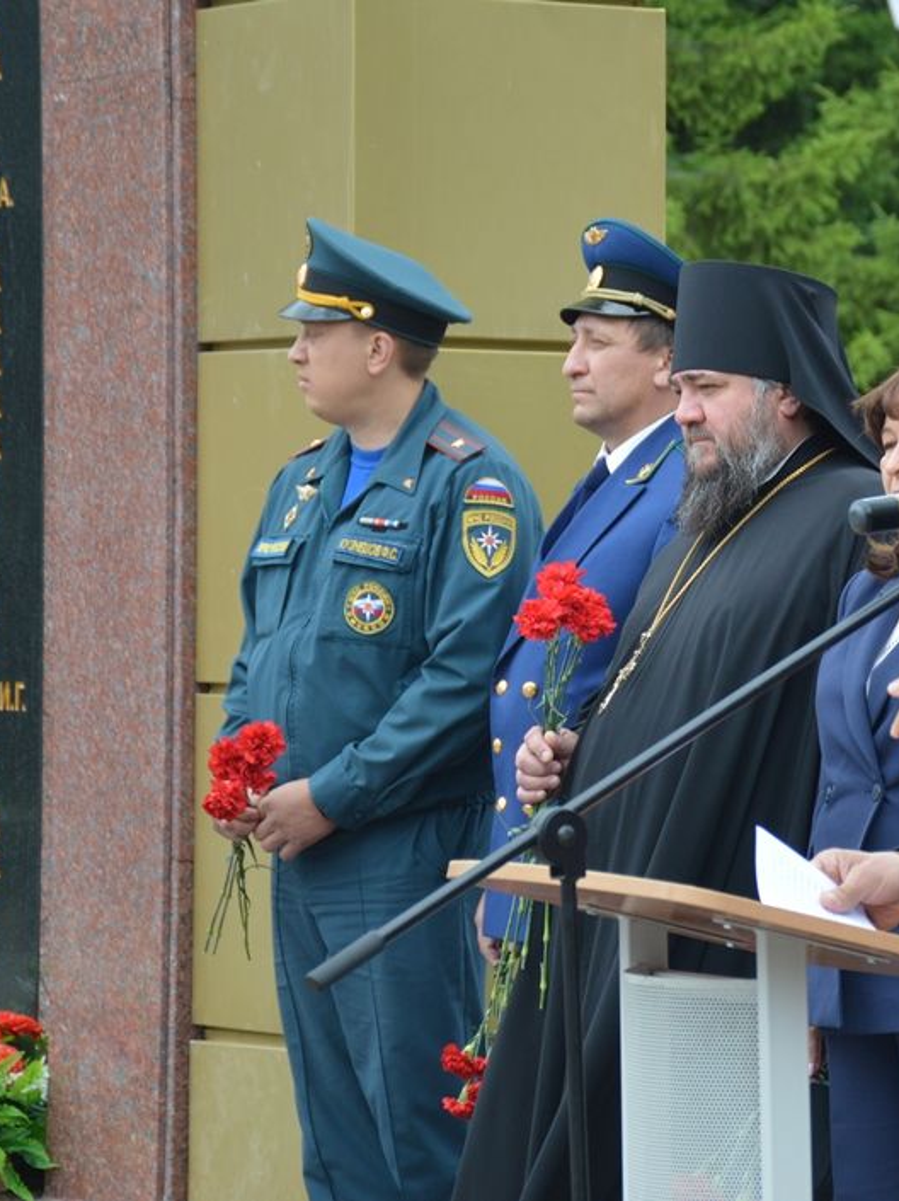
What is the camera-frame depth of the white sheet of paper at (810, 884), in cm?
360.0
